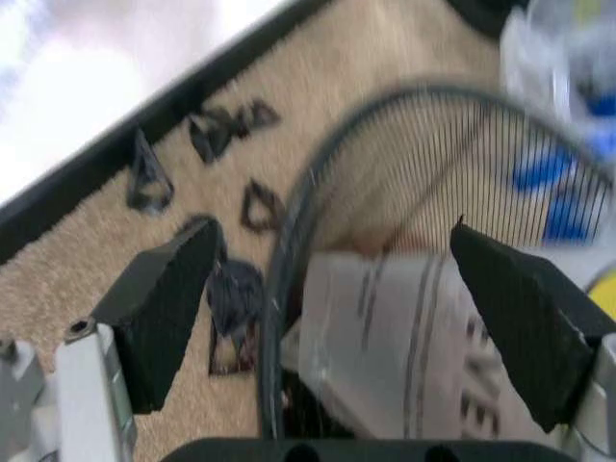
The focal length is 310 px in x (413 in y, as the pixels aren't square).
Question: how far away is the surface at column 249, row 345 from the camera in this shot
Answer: roughly 13.9 in

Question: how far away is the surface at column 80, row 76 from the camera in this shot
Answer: roughly 11.1 in

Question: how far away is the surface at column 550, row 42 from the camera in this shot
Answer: roughly 20.6 in

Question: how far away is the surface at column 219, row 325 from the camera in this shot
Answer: roughly 13.8 in

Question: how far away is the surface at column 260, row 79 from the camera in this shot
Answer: roughly 18.9 in

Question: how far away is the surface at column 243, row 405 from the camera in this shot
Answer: roughly 13.1 in

